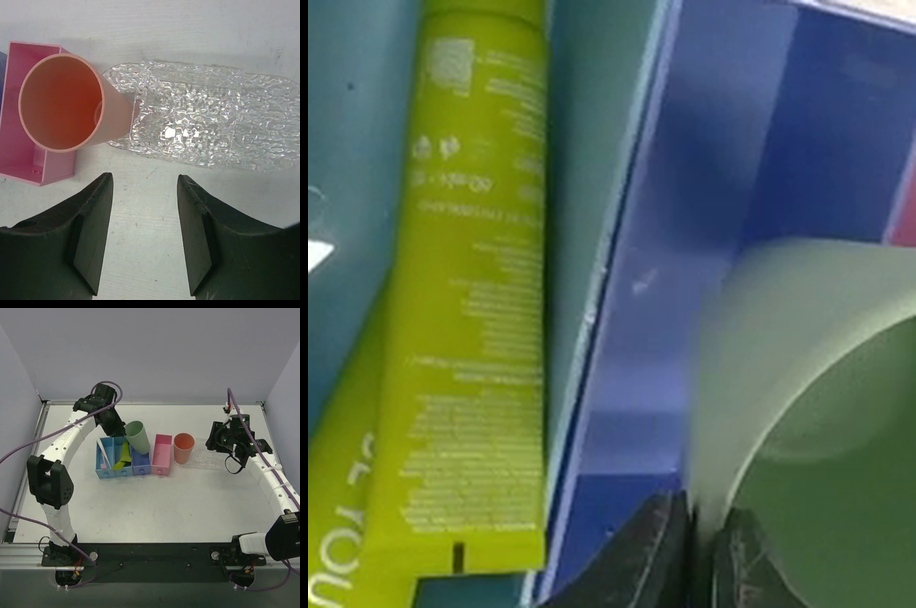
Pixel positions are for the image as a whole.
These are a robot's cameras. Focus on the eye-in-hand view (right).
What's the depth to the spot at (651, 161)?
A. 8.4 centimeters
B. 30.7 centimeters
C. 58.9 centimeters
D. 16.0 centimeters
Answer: B
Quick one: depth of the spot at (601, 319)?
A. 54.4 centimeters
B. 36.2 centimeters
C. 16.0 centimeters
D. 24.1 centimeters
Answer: D
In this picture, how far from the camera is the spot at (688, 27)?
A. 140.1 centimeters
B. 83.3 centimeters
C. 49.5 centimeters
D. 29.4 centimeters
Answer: D
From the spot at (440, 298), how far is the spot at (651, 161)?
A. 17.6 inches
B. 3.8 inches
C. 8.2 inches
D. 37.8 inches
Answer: B
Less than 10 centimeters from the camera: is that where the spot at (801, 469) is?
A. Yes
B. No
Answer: B
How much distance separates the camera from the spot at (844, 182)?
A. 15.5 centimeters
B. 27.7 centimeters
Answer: B
